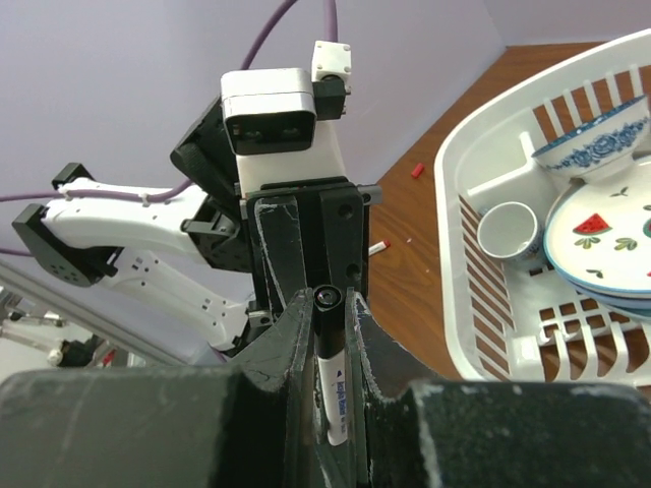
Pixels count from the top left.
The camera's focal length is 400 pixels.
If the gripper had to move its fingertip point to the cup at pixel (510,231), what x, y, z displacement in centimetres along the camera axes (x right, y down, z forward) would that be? (20.7, -4.0, 31.5)
